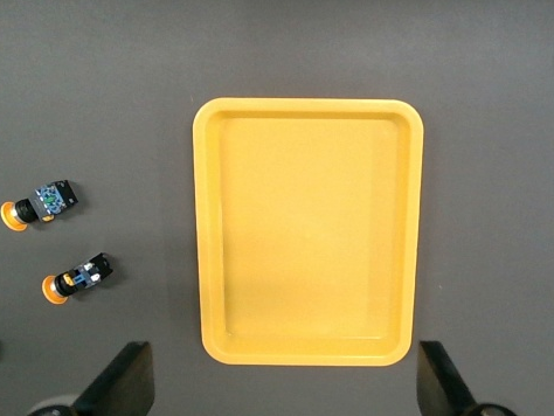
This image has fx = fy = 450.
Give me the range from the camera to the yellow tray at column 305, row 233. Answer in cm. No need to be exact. Roughly 57 centimeters from the viewpoint.
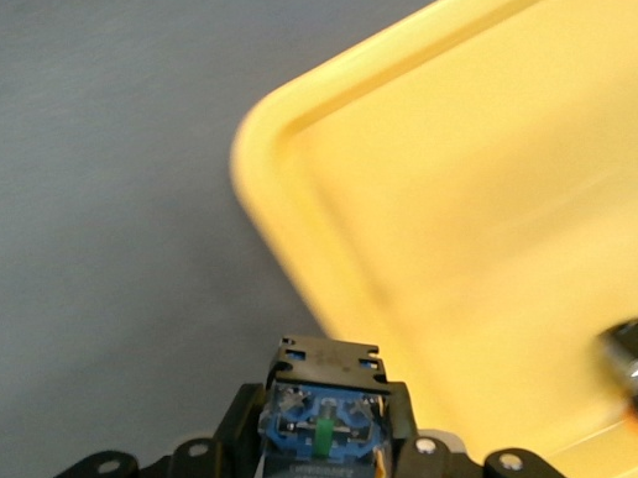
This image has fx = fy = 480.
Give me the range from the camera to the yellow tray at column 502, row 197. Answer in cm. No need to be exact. Roughly 25 centimeters from the viewpoint.
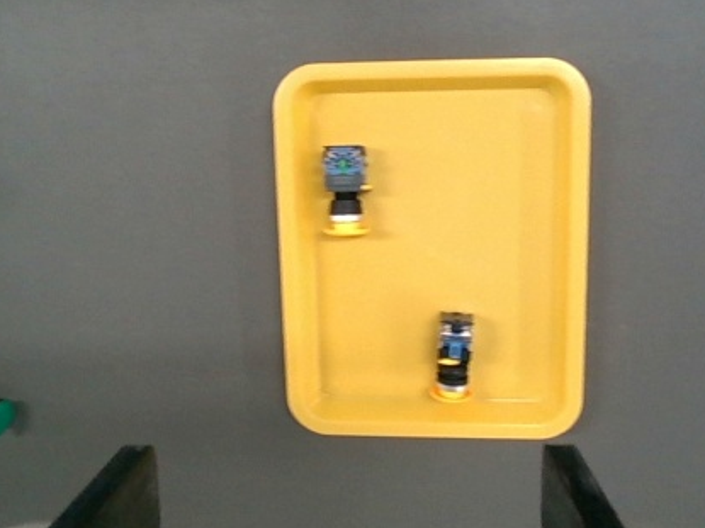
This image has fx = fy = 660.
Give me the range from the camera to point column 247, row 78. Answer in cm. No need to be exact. Roughly 59 centimeters from the viewpoint.
